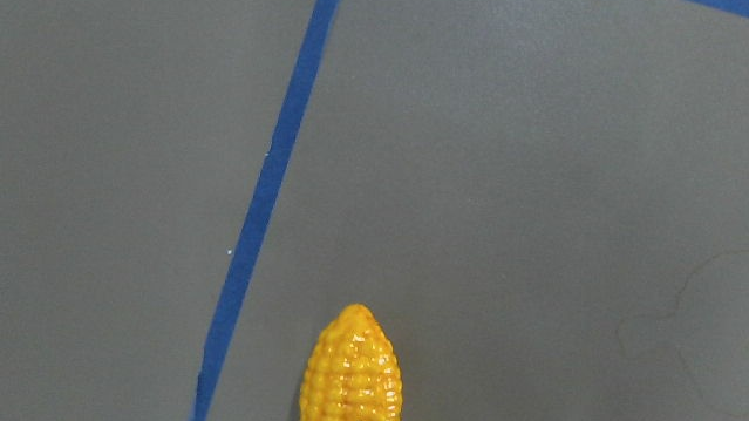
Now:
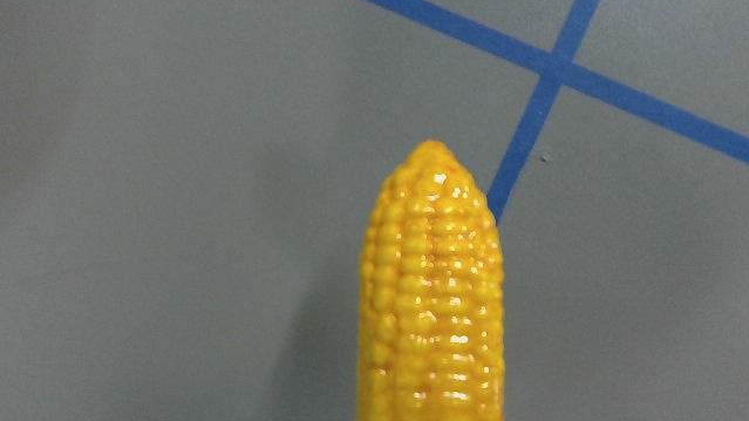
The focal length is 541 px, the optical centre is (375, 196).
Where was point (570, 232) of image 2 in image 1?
[397, 60]
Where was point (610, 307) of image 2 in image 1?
[448, 134]
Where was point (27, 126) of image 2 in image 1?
out of view
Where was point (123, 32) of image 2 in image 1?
out of view
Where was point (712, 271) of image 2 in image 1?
[547, 81]
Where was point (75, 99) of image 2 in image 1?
out of view
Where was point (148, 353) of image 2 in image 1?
out of view
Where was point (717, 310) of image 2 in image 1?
[559, 121]
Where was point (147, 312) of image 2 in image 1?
out of view
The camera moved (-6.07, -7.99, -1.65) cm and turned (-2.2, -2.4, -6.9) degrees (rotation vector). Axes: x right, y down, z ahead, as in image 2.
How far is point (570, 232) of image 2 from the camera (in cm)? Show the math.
In image 1: (397, 60)
Lens distortion: small
With the camera's turn undone = (397, 60) rotated by (2.2, 2.4, 6.9) degrees = (438, 42)
Parallax in y = 42 - 232 = -190 px
Pixels from centre = 42 - 196 = -154 px
Depth = (focal length × move down - pixels from centre × move ahead) / parallax = (541 × (-7.99) - (-154) × (-1.65)) / (-190) = (-4322.59 - 254.1) / (-190) = -4576.69 / (-190) = 24.1 cm
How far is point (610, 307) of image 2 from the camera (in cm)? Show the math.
In image 1: (448, 134)
Lens distortion: small
With the camera's turn undone = (448, 134) rotated by (2.2, 2.4, 6.9) degrees = (480, 123)
Parallax in y = 123 - 307 = -184 px
Pixels from centre = 123 - 196 = -73 px
Depth = (focal length × move down - pixels from centre × move ahead) / parallax = (541 × (-7.99) - (-73) × (-1.65)) / (-184) = (-4322.59 - 120.45) / (-184) = -4443.04 / (-184) = 24.1 cm
